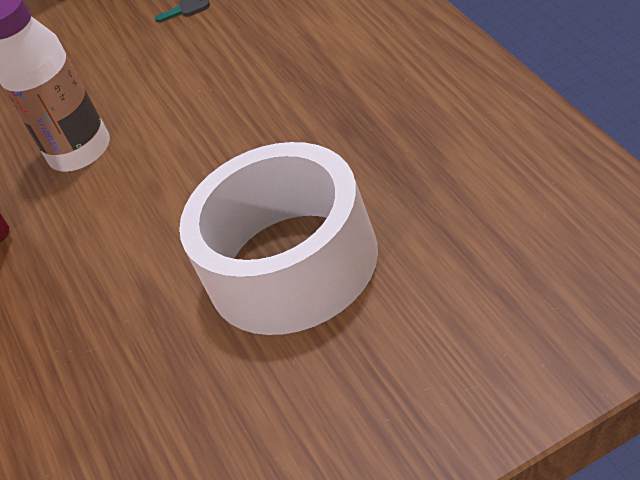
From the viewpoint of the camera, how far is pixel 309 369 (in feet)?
2.077

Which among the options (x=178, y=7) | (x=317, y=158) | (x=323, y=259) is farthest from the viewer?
(x=178, y=7)

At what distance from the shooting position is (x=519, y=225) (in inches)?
26.01

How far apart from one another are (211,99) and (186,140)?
3.9cm

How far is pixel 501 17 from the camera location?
2.221 m

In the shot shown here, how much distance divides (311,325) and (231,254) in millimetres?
77

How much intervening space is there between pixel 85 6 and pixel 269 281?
403mm

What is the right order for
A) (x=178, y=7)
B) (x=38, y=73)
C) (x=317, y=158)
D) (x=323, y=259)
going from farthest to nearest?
1. (x=178, y=7)
2. (x=38, y=73)
3. (x=317, y=158)
4. (x=323, y=259)

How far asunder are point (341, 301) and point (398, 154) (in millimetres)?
117

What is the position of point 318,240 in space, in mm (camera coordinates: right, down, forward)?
(-1, 0, 626)

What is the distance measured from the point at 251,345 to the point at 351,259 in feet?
0.234

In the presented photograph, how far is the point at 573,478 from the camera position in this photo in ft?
5.070

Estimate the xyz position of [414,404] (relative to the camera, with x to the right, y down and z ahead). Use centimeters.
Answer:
(4.6, 8.0, 60.0)

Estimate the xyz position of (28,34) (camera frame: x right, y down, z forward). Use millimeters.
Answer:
(-176, -124, 742)

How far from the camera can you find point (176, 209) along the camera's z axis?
2.454 feet

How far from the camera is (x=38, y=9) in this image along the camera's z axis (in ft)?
3.135

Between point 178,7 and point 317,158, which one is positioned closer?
point 317,158

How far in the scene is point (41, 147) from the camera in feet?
2.610

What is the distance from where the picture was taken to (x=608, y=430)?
0.572m

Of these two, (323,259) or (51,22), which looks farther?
(51,22)

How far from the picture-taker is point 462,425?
584mm

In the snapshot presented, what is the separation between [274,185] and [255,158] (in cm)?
2.1

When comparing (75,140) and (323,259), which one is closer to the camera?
(323,259)
